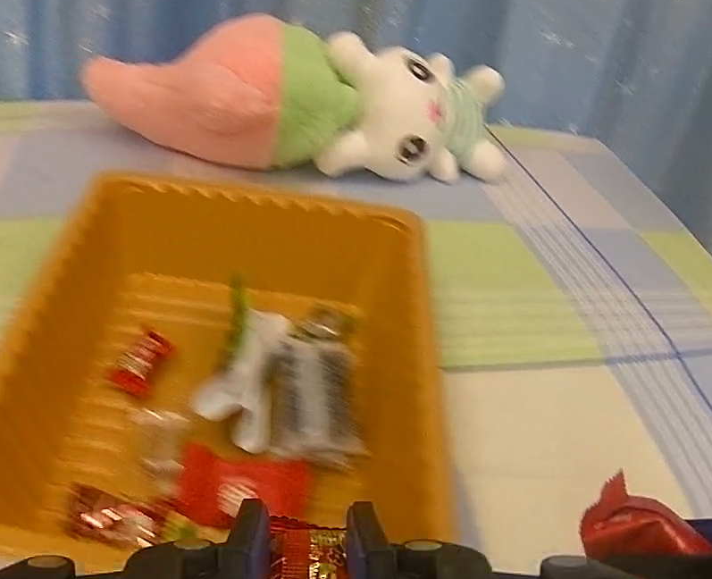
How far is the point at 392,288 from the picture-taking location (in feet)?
1.309

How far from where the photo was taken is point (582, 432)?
39.2 cm

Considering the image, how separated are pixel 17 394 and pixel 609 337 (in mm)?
399

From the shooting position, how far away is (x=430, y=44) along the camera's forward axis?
0.820 meters

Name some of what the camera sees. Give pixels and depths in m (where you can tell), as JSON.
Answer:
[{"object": "flat red packet", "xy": [242, 488]}, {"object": "table", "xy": [595, 413], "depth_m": 0.408}, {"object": "orange tray", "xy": [421, 357], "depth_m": 0.323}, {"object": "small red sweet", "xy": [311, 574]}]

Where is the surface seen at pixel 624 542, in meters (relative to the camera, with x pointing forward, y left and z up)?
(0.176, -0.081, -0.073)

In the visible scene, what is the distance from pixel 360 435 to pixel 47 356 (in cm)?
16.6

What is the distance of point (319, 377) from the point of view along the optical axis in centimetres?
35.6

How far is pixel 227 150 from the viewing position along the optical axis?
0.545 m

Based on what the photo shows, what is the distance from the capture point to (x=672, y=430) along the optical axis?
40.6 centimetres

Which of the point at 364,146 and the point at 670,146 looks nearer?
the point at 364,146

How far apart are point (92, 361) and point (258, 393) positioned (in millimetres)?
102

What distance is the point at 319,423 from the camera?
1.093 ft

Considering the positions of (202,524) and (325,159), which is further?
(325,159)

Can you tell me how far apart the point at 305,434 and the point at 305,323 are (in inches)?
3.65

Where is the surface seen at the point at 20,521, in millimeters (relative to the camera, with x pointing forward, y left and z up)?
(264, 153, -104)

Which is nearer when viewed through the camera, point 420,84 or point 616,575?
point 616,575

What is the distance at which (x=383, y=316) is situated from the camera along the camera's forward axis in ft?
1.315
